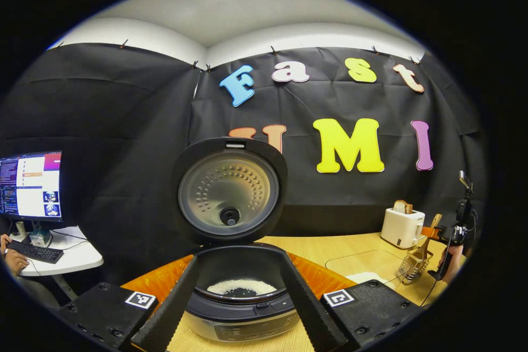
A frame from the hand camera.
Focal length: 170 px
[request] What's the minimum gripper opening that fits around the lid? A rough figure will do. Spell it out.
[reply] Two hundred eight millimetres.
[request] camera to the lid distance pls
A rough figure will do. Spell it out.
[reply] Two hundred ninety-two millimetres.
